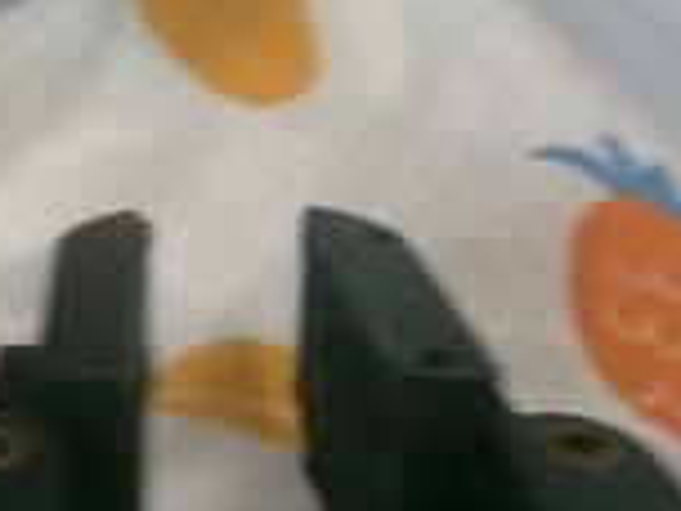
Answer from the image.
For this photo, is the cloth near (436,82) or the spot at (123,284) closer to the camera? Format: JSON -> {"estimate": "spot at (123,284)"}
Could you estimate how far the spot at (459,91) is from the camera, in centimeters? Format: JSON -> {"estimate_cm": 14.9}
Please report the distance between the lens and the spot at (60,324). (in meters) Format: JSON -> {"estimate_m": 0.079}
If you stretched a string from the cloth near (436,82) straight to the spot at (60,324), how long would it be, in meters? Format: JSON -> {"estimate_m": 0.086}
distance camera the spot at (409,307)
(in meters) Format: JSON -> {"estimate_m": 0.084}
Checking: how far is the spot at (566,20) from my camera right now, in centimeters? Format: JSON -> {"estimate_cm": 20.2}
